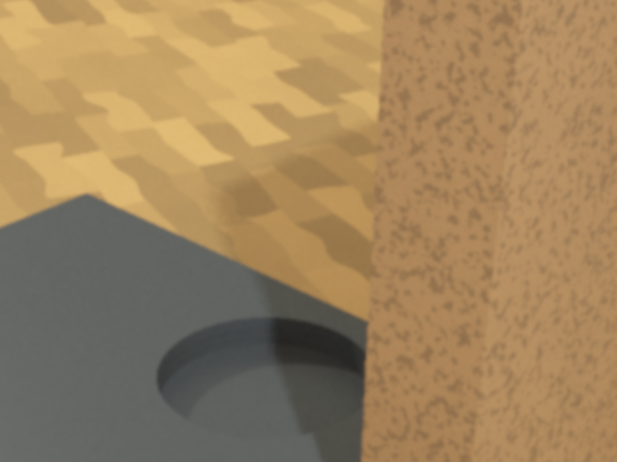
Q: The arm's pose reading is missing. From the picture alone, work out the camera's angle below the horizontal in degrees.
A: Approximately 27 degrees
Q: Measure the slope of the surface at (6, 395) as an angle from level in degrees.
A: Approximately 0 degrees
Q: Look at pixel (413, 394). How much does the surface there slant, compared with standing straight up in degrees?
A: Approximately 0 degrees
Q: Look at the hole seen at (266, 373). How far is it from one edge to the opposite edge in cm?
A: Approximately 4.4cm
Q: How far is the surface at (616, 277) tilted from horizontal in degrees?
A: Approximately 90 degrees
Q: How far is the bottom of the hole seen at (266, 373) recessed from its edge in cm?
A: Approximately 0.7cm
